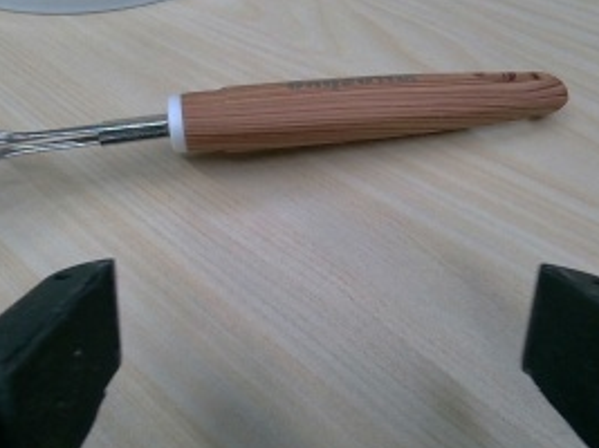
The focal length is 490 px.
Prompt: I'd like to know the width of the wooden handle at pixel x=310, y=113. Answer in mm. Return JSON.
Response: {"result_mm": 18}

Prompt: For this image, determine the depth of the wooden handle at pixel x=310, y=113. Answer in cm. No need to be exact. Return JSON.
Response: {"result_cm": 14}

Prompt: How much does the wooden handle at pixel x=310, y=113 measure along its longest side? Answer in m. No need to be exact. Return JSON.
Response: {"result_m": 0.12}

